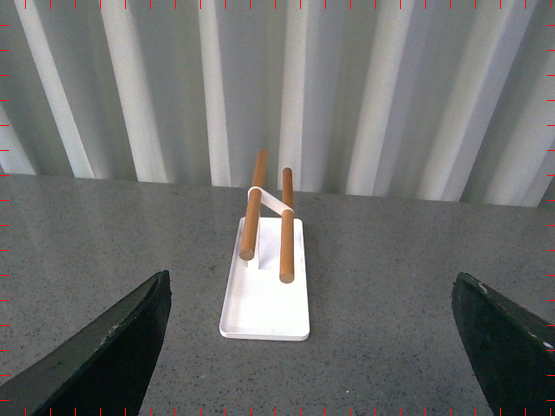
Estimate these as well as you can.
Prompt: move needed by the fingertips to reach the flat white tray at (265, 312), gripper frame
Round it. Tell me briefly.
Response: 2 cm left, 26 cm down and 24 cm forward in the gripper frame.

